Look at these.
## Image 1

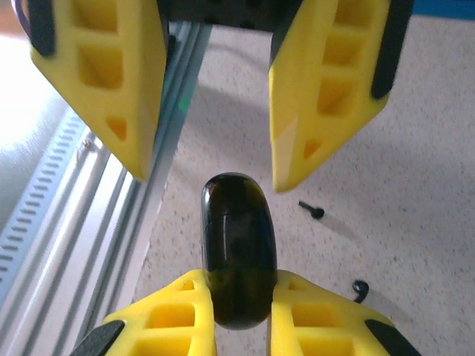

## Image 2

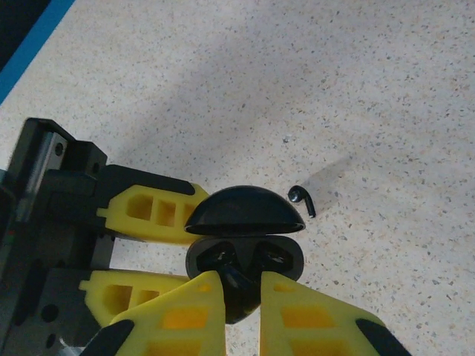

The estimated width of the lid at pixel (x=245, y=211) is 2.0 centimetres.
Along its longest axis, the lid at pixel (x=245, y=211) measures 3.9 centimetres.
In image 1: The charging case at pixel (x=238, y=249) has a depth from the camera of 7.7 centimetres.
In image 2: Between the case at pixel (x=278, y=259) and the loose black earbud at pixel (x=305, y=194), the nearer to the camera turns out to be the case.
